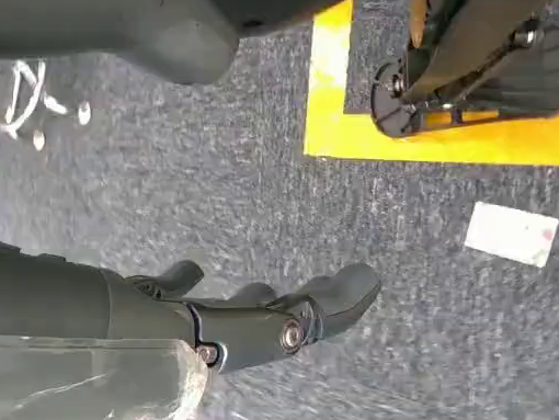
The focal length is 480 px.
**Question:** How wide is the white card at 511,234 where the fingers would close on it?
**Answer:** Just about 5.5 centimetres.

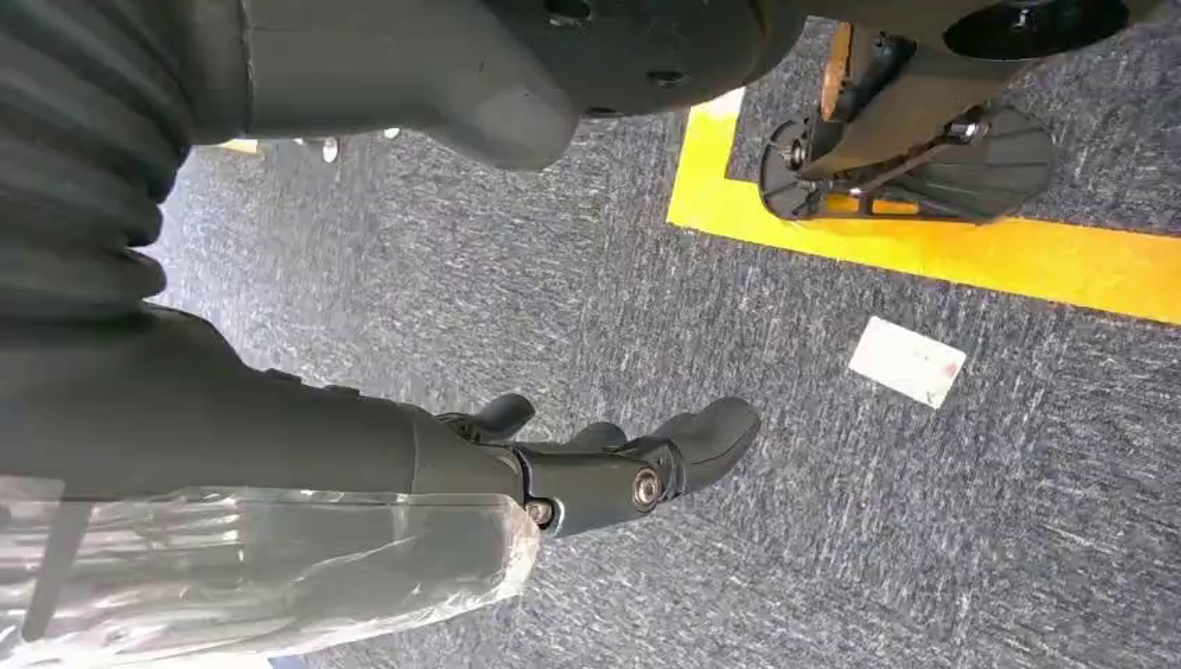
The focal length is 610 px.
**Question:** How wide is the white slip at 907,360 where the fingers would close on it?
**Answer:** Just about 5.3 centimetres.

